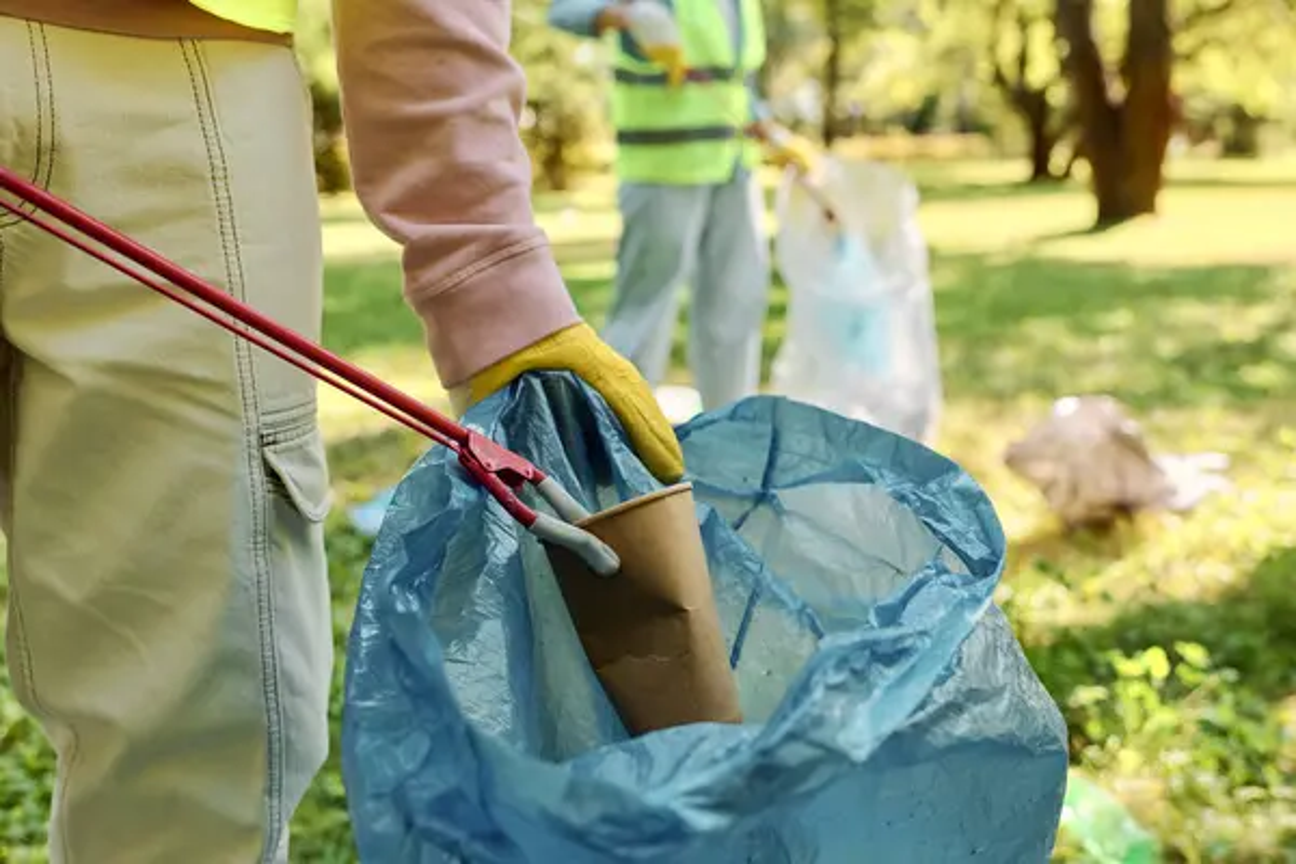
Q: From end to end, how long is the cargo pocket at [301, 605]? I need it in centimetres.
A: 26.6
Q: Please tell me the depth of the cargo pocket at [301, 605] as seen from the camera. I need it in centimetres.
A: 172.2
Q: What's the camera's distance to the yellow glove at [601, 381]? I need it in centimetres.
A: 169.7
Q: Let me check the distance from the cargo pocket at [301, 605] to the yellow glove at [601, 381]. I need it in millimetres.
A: 261
